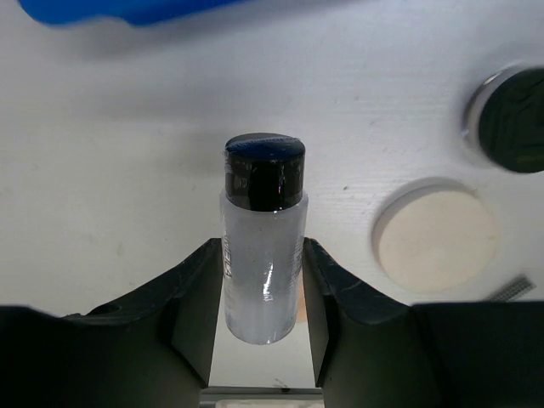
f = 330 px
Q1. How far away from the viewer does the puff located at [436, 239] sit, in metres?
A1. Roughly 0.254 metres from the viewpoint.

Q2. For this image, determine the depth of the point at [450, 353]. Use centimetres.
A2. 3.1 centimetres from the camera.

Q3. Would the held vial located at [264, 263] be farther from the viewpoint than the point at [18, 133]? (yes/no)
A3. No.

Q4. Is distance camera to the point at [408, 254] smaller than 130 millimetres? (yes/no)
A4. No.

